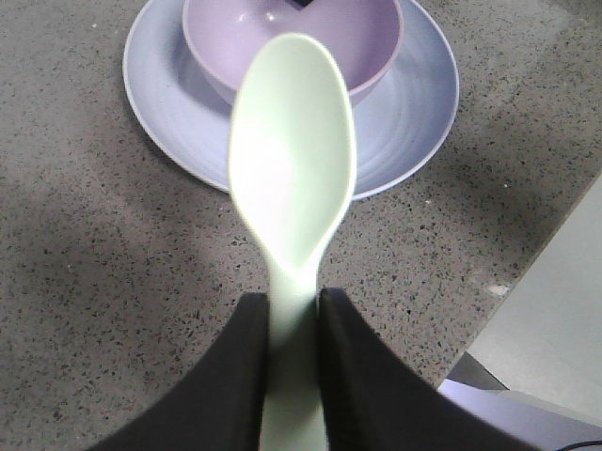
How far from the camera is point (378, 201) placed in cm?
30.2

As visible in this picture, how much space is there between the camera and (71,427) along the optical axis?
8.97 inches

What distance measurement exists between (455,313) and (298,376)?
19.0 centimetres

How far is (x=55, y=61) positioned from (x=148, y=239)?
16.0 centimetres

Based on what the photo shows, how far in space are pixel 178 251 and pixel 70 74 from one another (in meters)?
0.160

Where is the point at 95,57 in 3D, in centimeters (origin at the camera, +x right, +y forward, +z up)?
(-14.1, 33.9, 10.9)

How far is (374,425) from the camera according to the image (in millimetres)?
64

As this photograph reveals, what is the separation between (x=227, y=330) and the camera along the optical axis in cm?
9.5

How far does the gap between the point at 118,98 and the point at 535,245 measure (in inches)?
11.59

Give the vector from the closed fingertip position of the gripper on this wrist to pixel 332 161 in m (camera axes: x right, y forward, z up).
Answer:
(0.011, 0.007, 0.043)

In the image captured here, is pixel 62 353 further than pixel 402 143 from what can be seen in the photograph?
No

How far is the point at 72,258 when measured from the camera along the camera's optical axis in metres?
0.267

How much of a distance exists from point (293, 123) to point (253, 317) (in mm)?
55

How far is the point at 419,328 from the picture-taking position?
267 mm

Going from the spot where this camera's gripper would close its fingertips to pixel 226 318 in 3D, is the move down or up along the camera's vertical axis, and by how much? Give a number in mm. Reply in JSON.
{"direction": "down", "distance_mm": 32}

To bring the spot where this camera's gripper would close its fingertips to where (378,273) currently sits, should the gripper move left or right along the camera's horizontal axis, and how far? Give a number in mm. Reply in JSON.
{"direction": "right", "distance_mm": 53}

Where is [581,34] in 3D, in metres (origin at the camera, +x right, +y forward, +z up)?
(0.244, 0.391, 0.146)

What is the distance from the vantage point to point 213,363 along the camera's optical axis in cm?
8.3

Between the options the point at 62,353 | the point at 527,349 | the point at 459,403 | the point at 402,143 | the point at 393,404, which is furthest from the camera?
the point at 527,349

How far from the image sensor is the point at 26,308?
9.93 inches

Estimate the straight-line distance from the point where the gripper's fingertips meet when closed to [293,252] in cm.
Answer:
1.8

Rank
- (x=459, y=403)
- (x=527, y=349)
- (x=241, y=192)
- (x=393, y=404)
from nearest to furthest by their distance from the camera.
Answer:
(x=393, y=404), (x=241, y=192), (x=459, y=403), (x=527, y=349)

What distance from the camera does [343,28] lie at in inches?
13.19

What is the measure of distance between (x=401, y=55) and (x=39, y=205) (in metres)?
0.269

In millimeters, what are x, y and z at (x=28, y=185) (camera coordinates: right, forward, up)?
(-160, 287, 13)

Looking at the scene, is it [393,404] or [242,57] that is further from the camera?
[242,57]
